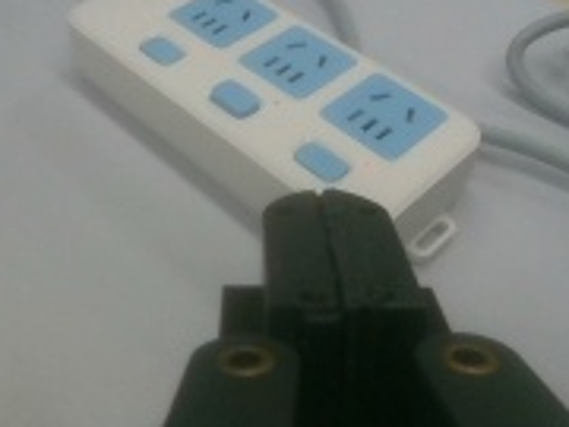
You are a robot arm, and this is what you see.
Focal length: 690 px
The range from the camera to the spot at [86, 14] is 11 inches.
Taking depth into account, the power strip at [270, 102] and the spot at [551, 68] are 6 inches apart.
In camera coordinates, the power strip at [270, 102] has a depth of 10 inches.
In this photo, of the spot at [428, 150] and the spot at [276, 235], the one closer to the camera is the spot at [276, 235].
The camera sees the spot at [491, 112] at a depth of 12 inches.
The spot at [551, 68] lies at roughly 12 inches from the camera.
